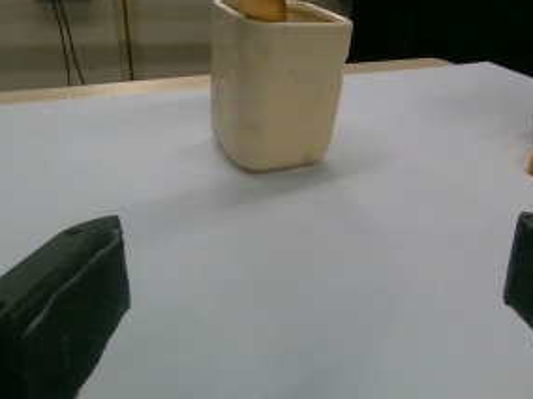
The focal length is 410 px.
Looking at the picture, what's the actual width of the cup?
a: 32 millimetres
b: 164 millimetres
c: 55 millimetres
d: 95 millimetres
d
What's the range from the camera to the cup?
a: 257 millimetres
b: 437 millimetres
a
